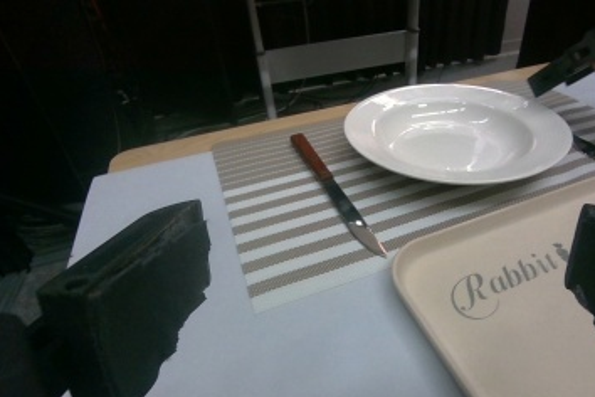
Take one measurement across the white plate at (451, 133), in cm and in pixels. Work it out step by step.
Physical size ≈ 20.4 cm
Edge pixels: (347, 134), (570, 134)
Size in pixels = 570 - 347 = 223 px
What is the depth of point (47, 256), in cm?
125.0
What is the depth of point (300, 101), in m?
2.098
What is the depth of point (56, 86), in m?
1.017
